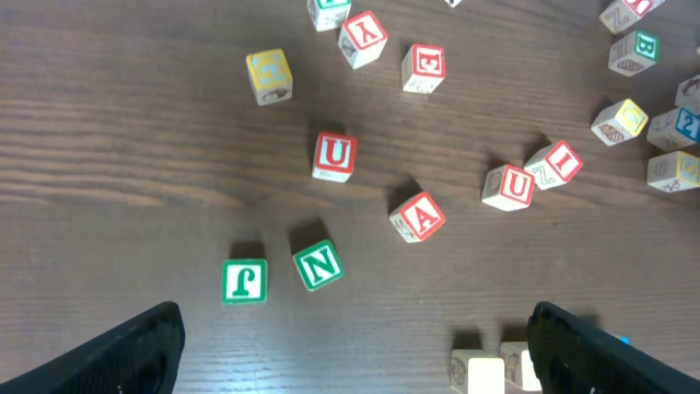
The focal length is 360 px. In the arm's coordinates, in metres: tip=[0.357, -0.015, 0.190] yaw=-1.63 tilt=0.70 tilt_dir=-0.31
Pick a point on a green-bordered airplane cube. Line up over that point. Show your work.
Green-bordered airplane cube: at (244, 286)
Spot straight below the gripper: (299, 290)
Error right in the picture ≈ -0.041 m
Error up in the picture ≈ 0.004 m
Picture right, in the arm's axes = (cos(yaw), sin(yaw)) = (cos(-1.63), sin(-1.63)) = (-0.059, -0.998)
Picture up, in the arm's axes = (-sin(yaw), cos(yaw)) = (0.998, -0.059)
Move = error right · picture right + error up · picture up = -0.041 · (-0.059, -0.998) + 0.004 · (0.998, -0.059) = (0.006, 0.041) m
Target = tip + move = (0.357, -0.015) + (0.006, 0.041) = (0.363, 0.026) m
Length of the move = √(0.006² + 0.041²) = 0.041 m
Lined up before the move (within 0.02 m)? 0.041 ≥ 0.02, so no
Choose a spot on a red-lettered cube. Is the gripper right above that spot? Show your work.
Red-lettered cube: at (336, 146)
Spot straight below the gripper: (299, 290)
Error right in the picture ≈ 0.022 m
Error up in the picture ≈ 0.112 m
Picture right, in the arm's axes = (cos(yaw), sin(yaw)) = (cos(-1.63), sin(-1.63)) = (-0.059, -0.998)
Picture up, in the arm's axes = (-sin(yaw), cos(yaw)) = (0.998, -0.059)
Move = error right · picture right + error up · picture up = 0.022 · (-0.059, -0.998) + 0.112 · (0.998, -0.059) = (0.110, -0.029) m
Target = tip + move = (0.357, -0.015) + (0.110, -0.029) = (0.467, -0.044) m
Length of the move = √(0.110² + (-0.029)²) = 0.114 m
Lined up (within 0.02 m)? 0.114 ≥ 0.02, so no
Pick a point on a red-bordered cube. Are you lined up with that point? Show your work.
Red-bordered cube: at (417, 219)
Spot straight below the gripper: (299, 290)
Error right in the picture ≈ 0.089 m
Error up in the picture ≈ 0.055 m
Picture right, in the arm's axes = (cos(yaw), sin(yaw)) = (cos(-1.63), sin(-1.63)) = (-0.059, -0.998)
Picture up, in the arm's axes = (-sin(yaw), cos(yaw)) = (0.998, -0.059)
Move = error right · picture right + error up · picture up = 0.089 · (-0.059, -0.998) + 0.055 · (0.998, -0.059) = (0.050, -0.092) m
Target = tip + move = (0.357, -0.015) + (0.050, -0.092) = (0.407, -0.107) m
Length of the move = √(0.050² + (-0.092)²) = 0.105 m
Lined up (within 0.02 m)? 0.105 ≥ 0.02, so no
